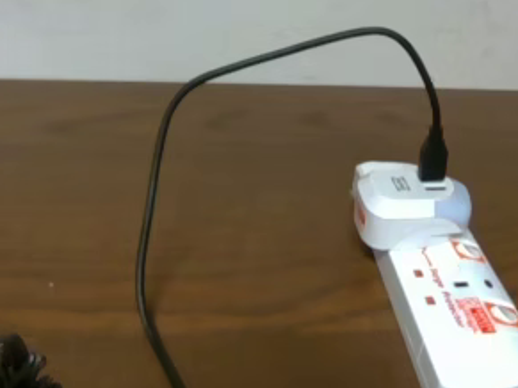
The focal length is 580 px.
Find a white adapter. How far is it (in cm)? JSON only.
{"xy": [485, 371], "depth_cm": 27.2}
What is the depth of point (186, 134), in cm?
49.4
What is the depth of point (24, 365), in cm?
9.6
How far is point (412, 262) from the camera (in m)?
0.34
